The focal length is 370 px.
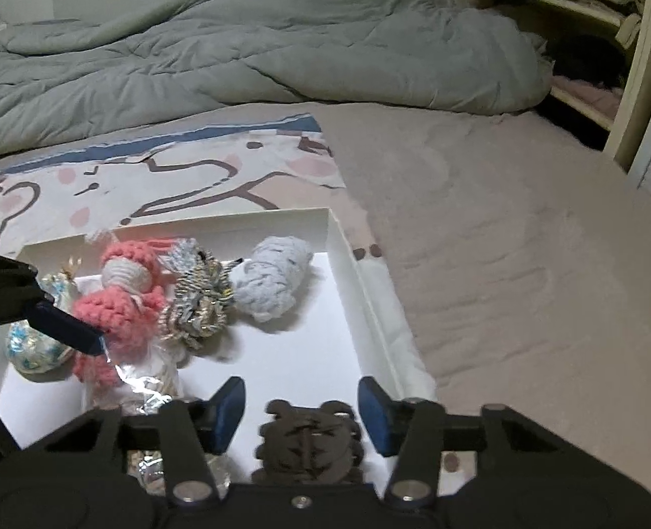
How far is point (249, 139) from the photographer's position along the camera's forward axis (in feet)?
1.712

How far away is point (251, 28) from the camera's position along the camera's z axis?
0.725 m

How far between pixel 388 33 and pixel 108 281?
0.869 metres

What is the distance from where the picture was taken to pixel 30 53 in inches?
25.79

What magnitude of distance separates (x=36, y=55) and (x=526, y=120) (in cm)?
129.9

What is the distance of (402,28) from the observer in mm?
809

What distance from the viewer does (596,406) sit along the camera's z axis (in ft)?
0.840

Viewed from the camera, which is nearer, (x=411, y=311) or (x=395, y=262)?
(x=411, y=311)

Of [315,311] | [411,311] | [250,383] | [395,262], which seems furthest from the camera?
[395,262]

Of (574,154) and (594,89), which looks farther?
(594,89)

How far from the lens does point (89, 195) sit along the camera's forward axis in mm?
428

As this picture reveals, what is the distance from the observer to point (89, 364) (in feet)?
0.753

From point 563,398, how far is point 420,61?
2.501ft

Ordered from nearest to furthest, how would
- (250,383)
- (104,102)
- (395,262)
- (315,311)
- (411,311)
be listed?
(250,383)
(315,311)
(411,311)
(395,262)
(104,102)

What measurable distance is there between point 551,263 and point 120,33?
111.5 centimetres

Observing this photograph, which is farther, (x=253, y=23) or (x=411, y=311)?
(x=253, y=23)

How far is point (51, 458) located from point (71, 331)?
0.537 ft

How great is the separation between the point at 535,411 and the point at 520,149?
22.26 inches

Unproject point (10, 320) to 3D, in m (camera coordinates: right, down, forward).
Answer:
(-0.170, 0.027, 0.147)

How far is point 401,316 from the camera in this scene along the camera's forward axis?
0.293 meters

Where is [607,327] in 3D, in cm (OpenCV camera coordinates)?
(32.1, 6.3, 32.8)

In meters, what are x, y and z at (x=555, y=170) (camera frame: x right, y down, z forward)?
(0.435, -0.184, 0.594)

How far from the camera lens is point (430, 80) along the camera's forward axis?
2.435 ft
